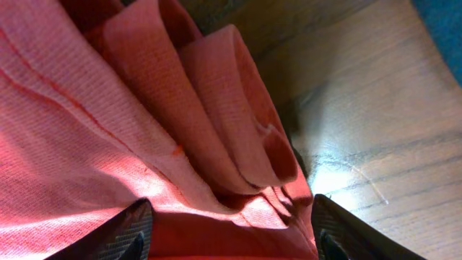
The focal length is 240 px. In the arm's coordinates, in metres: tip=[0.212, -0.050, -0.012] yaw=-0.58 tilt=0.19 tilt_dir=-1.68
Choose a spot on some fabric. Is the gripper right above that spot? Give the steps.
Fabric: pixel (140, 119)
Spot straight below the gripper: (228, 215)
Error right in the picture ≈ -0.023 m
Error up in the picture ≈ 0.050 m
Picture right, in the arm's axes = (cos(yaw), sin(yaw)) = (cos(-0.58), sin(-0.58)) = (0.836, -0.548)
Picture up, in the arm's axes = (-sin(yaw), cos(yaw)) = (0.548, 0.836)
Move = error right × picture right + error up × picture up = -0.023 × (0.836, -0.548) + 0.050 × (0.548, 0.836) = (0.008, 0.054) m
New position = tip + move = (0.212, -0.050) + (0.008, 0.054) = (0.220, 0.004) m
Length of the move = √(0.008² + 0.054²) = 0.055 m
Lined up (within 0.02 m)? 0.055 ≥ 0.02, so no
